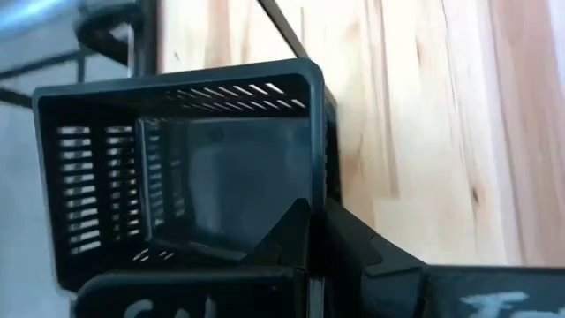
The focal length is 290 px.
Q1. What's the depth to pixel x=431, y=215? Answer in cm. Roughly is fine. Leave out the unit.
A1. 22

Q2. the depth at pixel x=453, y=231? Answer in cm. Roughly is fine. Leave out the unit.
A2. 21

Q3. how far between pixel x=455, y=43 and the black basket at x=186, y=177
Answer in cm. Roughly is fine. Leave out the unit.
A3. 23

